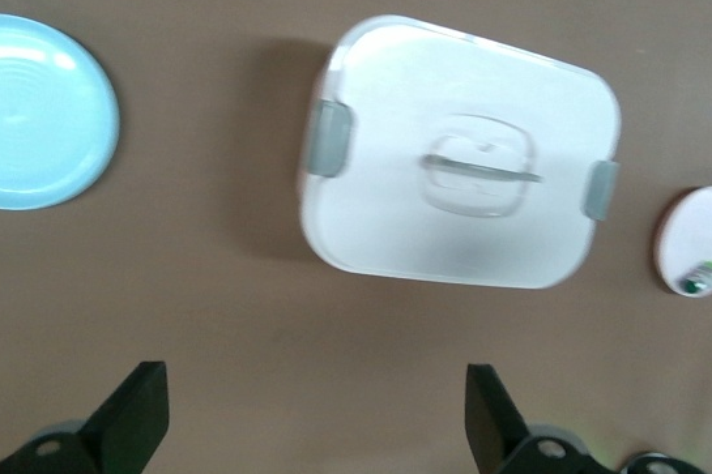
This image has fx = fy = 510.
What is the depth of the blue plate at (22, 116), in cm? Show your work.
True span ~ 18.3 cm
Opposite edges: (22, 18), (22, 209)
Span in pixels = 209 - 18 = 191 px
Distance from the camera = focal length * true span / span in pixels = 510 * 18.3 / 191 = 48.9 cm
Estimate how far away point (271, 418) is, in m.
0.648
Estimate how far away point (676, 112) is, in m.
0.758
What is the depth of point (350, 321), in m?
0.656
